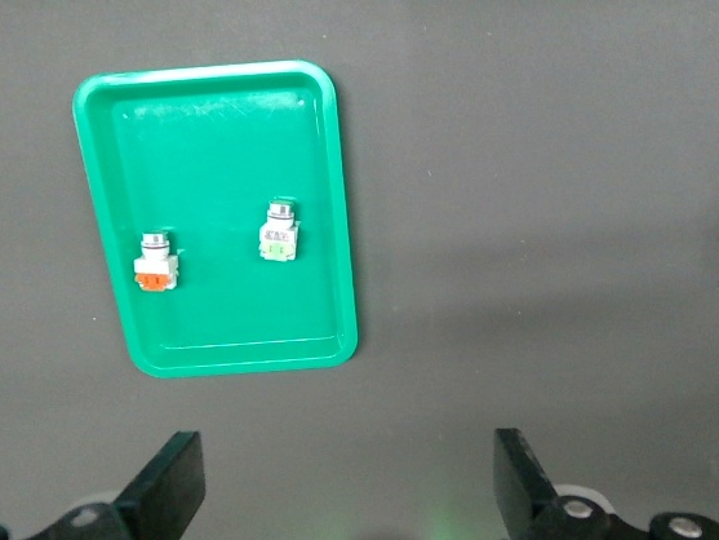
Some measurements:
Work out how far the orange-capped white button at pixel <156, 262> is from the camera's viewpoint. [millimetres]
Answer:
It's about 556 millimetres away.
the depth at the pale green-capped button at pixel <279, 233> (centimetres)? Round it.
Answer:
54 centimetres, roughly.
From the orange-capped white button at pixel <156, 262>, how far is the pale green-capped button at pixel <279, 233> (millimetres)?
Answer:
Roughly 141 millimetres in a straight line.
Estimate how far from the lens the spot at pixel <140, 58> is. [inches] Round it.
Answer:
Estimated at 21 inches.
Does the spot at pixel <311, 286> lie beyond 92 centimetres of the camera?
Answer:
no
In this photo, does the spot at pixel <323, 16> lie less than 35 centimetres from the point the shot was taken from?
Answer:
no
